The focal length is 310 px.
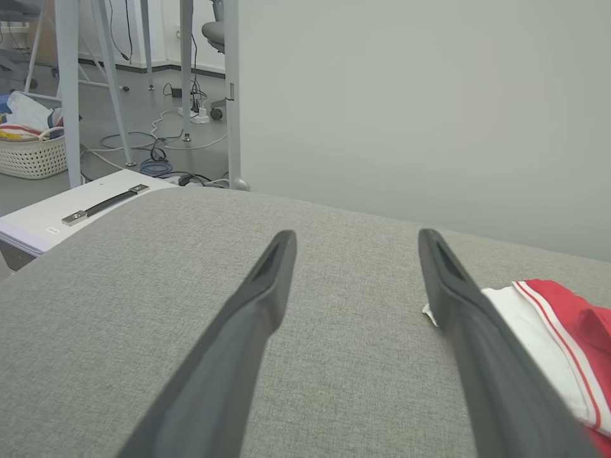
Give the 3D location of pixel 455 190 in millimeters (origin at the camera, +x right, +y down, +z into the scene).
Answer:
(309, -80, 606)

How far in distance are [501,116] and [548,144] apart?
105 millimetres

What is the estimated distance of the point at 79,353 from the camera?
0.794ft

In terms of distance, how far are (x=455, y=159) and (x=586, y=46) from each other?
0.873 feet

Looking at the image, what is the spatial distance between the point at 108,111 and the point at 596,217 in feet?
7.16

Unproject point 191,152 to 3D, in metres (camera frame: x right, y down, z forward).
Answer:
(-0.522, -0.354, 1.492)

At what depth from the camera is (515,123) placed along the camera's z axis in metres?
0.51

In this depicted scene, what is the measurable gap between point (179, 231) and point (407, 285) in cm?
26.2

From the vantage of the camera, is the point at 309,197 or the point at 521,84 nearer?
the point at 521,84

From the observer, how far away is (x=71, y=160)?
0.99 meters

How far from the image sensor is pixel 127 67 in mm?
2376

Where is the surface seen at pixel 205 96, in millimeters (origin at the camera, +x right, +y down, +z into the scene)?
(-682, -915, 2190)

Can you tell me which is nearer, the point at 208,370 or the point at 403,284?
the point at 208,370

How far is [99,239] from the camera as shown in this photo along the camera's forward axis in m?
0.36

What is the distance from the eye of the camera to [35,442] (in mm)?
194

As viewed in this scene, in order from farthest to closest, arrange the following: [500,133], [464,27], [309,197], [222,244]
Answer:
[309,197] → [500,133] → [464,27] → [222,244]

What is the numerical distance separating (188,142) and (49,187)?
0.63m

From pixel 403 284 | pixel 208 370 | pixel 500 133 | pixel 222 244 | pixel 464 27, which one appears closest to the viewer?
pixel 208 370

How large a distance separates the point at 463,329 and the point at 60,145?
4.581ft

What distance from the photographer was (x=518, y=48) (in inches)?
17.64

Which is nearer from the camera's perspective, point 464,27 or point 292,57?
point 464,27

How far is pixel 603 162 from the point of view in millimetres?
496

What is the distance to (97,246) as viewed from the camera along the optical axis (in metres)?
0.35
